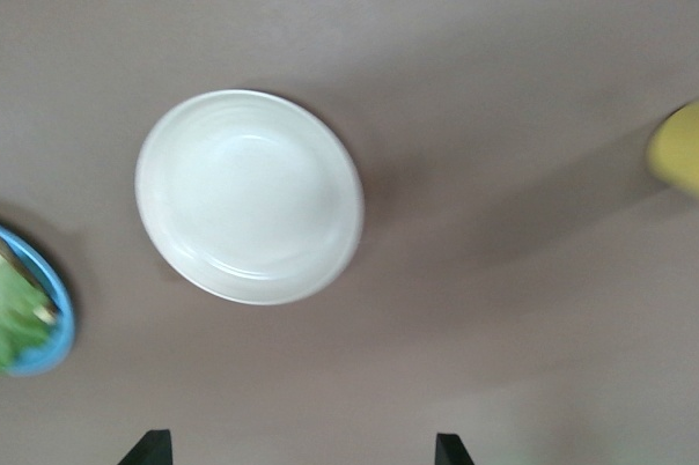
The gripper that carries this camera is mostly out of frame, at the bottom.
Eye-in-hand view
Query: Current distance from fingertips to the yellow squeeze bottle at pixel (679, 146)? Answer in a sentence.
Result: Measured from the fingertips, the yellow squeeze bottle at pixel (679, 146) is 14.2 inches away.
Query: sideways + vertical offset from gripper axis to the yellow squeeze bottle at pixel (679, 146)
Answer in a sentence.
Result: Aligning the claw with the yellow squeeze bottle at pixel (679, 146) in the tool frame takes 10.8 inches to the right and 5.5 inches up.
